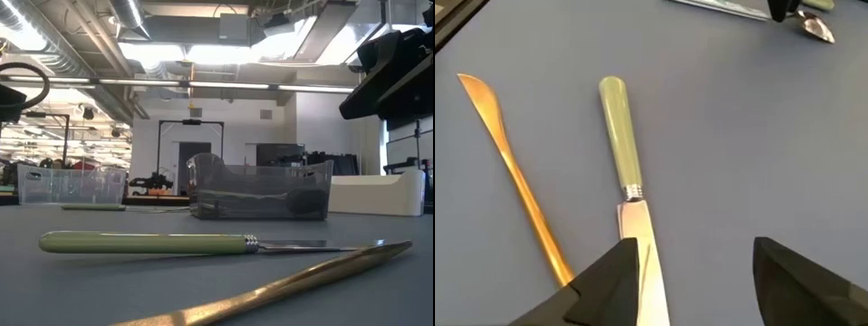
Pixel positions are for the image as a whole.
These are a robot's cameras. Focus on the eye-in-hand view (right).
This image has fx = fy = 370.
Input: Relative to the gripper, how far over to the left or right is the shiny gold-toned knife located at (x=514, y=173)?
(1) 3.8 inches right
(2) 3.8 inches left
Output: (2)
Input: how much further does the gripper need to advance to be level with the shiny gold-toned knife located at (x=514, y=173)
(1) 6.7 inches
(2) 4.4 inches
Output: (2)
